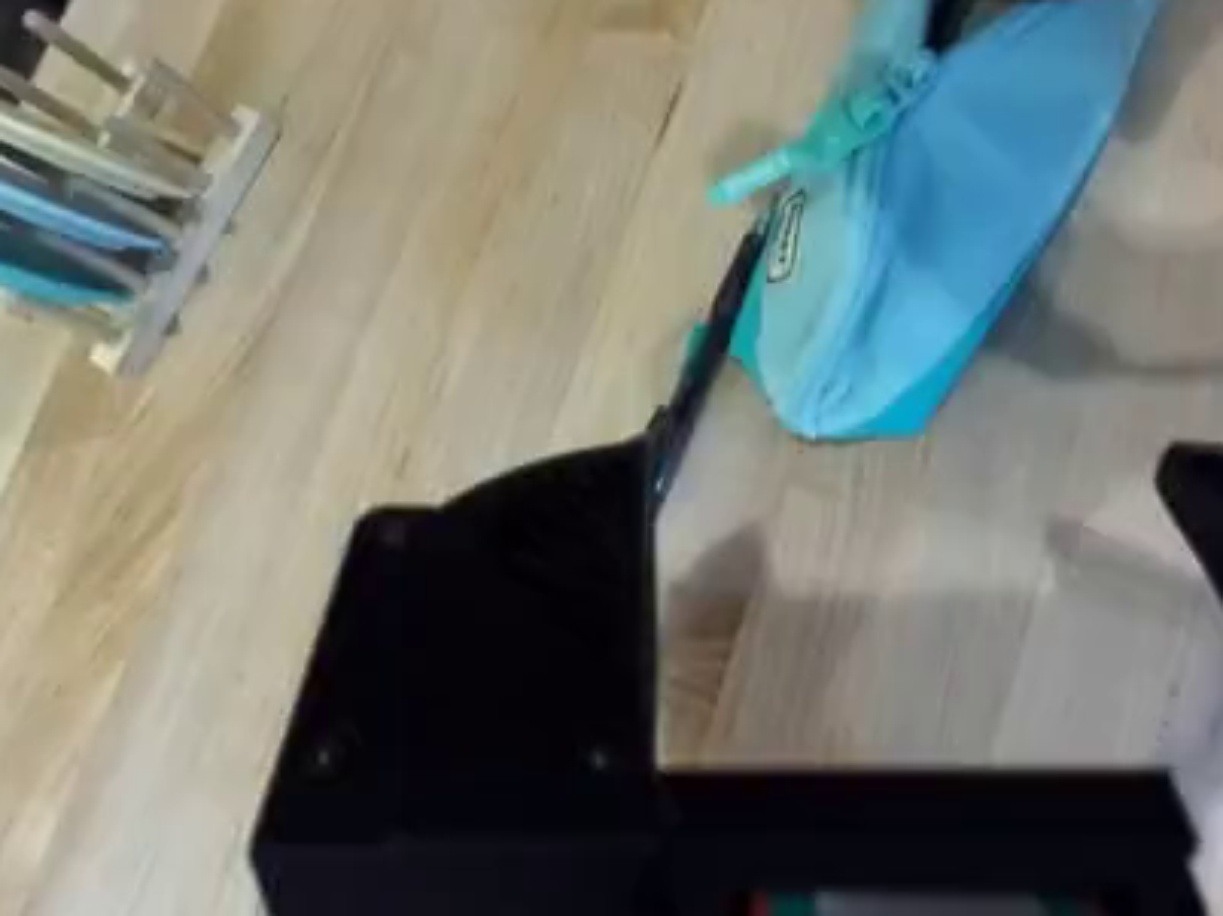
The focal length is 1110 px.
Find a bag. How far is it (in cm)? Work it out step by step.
Position in the image: (935, 165)
Edges: (766, 391), (1017, 3)
Size in pixels = √((1017 − 766)² + (391 − 3)²) = 462 px
Physical size ≈ 14.3 cm
Distance = focal length × physical size / size in pixels = 1110 × 14.3 / 462 = 34.4 cm
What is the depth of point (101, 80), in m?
0.495
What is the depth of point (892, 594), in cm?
38.1
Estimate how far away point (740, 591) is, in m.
0.393
